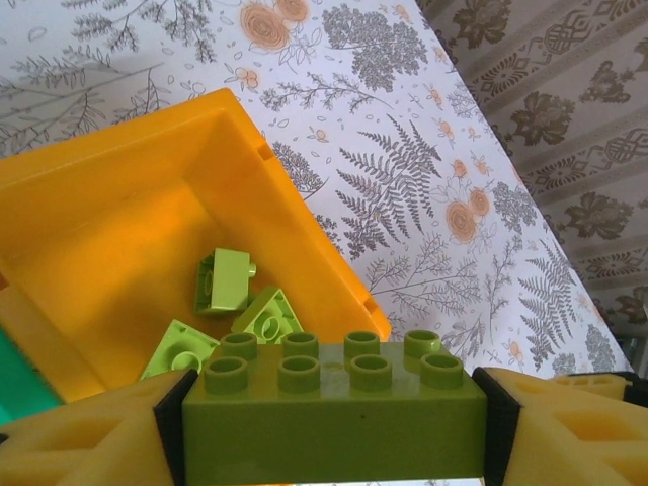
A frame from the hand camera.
What distance separates the lime green eight-stud brick located at <334, 410> from the camera in centimetres? A rough figure will do. Leave out the unit.
=> 8
